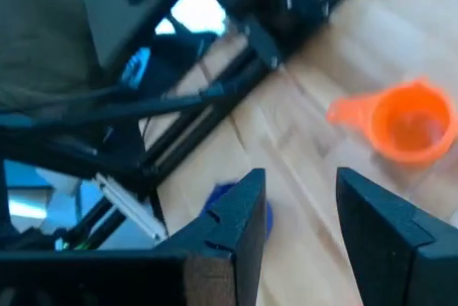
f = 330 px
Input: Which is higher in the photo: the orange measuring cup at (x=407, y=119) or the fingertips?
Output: the orange measuring cup at (x=407, y=119)
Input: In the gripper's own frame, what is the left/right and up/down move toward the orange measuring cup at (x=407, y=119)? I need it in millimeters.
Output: right 135 mm, then down 64 mm
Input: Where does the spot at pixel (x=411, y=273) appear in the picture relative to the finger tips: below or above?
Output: below
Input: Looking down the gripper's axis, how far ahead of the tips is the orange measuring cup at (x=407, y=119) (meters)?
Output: 0.241 m
